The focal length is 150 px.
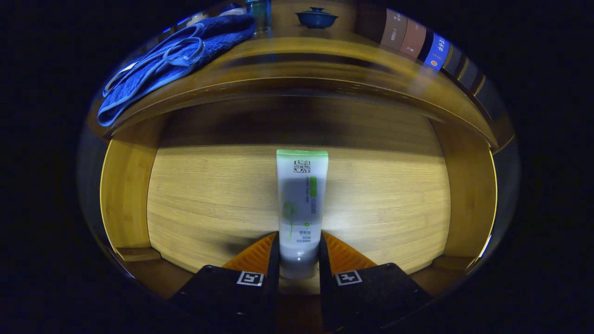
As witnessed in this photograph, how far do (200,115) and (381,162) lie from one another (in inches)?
10.12

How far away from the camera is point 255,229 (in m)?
0.142

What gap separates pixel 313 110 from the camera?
17.3 centimetres

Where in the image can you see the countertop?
[325, 60]

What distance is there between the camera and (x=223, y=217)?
14.4 centimetres

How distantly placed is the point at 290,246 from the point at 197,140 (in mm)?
182

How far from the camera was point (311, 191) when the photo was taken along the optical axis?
0.362 ft

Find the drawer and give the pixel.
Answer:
(125,194)

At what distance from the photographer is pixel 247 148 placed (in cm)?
16.1

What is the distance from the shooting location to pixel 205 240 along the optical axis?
0.447 ft

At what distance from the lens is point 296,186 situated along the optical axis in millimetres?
110

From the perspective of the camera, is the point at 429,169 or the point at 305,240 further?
the point at 429,169

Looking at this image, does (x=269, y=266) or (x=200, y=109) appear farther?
(x=200, y=109)

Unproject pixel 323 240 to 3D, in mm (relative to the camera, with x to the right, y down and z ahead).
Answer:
(21, 68, 122)

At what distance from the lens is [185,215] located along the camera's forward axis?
0.465 ft

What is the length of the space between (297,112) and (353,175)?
0.357 feet

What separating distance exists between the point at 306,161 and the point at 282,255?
0.094 metres

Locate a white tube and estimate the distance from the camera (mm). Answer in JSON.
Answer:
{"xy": [302, 200], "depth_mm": 111}

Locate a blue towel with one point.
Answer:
[171, 60]

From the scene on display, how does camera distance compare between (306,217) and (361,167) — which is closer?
(306,217)

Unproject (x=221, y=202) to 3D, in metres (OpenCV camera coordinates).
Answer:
(-0.086, 0.036, 0.148)
